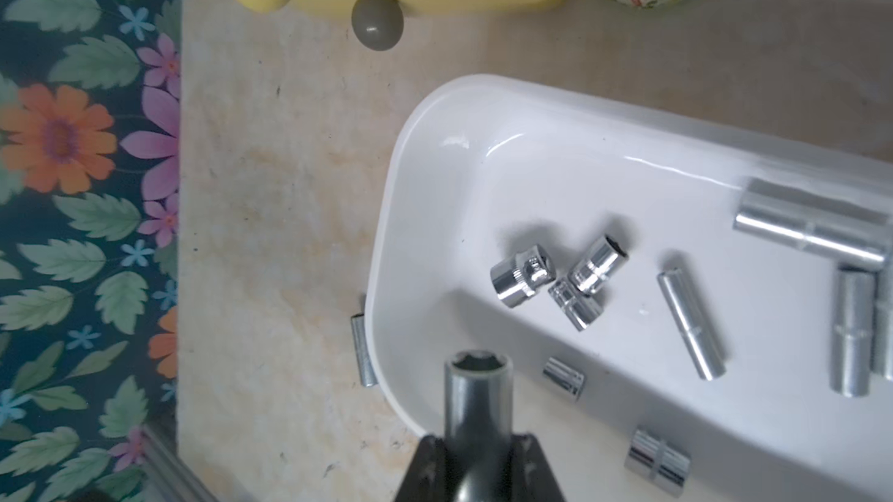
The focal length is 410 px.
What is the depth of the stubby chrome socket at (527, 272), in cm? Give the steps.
Real size ≈ 3.4 cm
Edge pixels: (495, 291), (551, 260)
Size in the image = √((551 − 495)² + (291 − 260)²) = 64 px
Depth = focal length × real size / size in the image = 410 × 3.4 / 64 = 21.8 cm
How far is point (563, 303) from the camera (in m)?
0.207
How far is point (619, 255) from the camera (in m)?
0.195
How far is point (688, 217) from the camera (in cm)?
18.4
